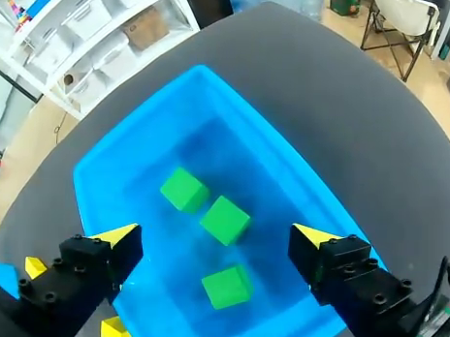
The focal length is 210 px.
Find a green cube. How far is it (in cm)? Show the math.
Position in the image: (226, 221)
Edge pixels: (209, 208), (241, 234)
Size in the image = √((241 - 209)² + (234 - 208)²) = 41 px
Actual size ≈ 3.2 cm
Distance from the camera = focal length × actual size / size in the image = 210 × 3.2 / 41 = 16.4 cm
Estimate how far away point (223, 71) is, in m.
0.261
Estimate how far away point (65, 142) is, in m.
0.314
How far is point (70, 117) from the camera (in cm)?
153.3
